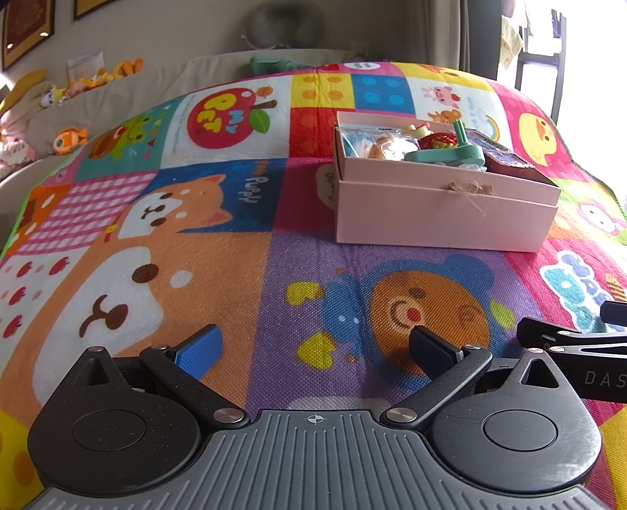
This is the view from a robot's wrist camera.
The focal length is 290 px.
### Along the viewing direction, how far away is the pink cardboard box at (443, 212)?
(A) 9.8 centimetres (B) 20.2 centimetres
B

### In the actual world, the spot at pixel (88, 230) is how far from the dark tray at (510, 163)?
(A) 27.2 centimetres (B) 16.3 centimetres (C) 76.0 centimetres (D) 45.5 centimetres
D

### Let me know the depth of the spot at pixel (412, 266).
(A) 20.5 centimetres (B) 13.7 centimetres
A

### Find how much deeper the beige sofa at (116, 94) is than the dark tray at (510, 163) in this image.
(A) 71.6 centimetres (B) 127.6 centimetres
A

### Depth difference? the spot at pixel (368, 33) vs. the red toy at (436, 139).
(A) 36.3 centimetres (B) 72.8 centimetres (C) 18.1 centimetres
B

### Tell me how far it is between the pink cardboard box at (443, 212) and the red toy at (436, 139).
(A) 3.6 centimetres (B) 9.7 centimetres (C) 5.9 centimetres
B

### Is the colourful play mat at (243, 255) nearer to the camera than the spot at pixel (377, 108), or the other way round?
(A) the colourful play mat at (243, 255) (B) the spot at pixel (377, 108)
A

